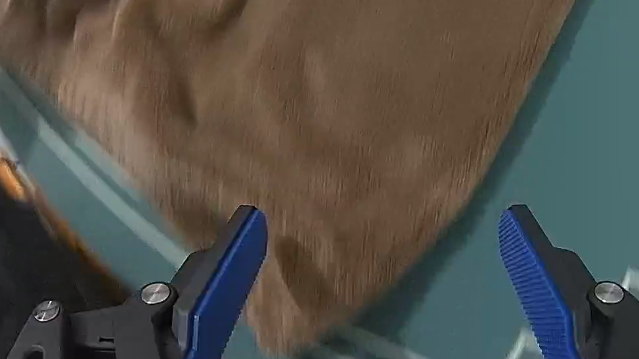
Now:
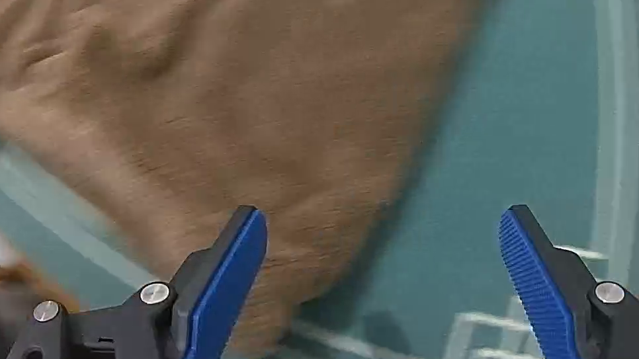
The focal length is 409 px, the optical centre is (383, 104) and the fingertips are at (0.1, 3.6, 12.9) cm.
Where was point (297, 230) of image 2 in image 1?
[351, 228]
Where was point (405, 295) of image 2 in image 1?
[463, 310]
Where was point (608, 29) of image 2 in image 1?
out of view
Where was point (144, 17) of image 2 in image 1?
out of view
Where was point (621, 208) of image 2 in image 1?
out of view
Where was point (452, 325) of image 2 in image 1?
[512, 348]
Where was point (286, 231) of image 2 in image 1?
[340, 229]
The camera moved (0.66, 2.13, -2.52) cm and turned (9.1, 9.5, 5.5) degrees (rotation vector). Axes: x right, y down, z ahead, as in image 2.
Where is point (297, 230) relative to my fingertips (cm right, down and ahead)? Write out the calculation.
Match in image 1: (351, 228)
Lens distortion: small
With the camera's turn undone = (351, 228) rotated by (-9.1, -9.5, -5.5) degrees = (293, 314)
Parallax in y = 314 − 230 = 84 px
Pixels from centre = 314 − 104 = 210 px
Depth = (focal length × move down − pixels from centre × move ahead) / parallax = (409 × 2.13 − 210 × (-2.52)) / 84 = (871.17 − (-529.2)) / 84 = 1400.37 / 84 = 16.7 cm
Right of the camera ≈ -3.7 cm
Down from the camera ≈ 5.4 cm
Offset = (right, down, depth) − fingertips = (-3.7, 5.4, 16.7) − (0.1, 3.6, 12.9) = (-3.8, 1.8, 3.8) cm
If I closed now, would that point be between the fingertips? no
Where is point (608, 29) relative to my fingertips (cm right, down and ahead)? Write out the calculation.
Match in image 1: out of view, so can't triangulate
Depth by eye ≈ 24.2 cm
Right of the camera ≈ 15.2 cm
Down from the camera ≈ -5.1 cm
Offset = (right, down, depth) − fingertips = (15.2, -5.1, 24.2) − (0.1, 3.6, 12.9) = (15.1, -8.7, 11.3) cm
If I closed now, would that point be between the fingertips? no
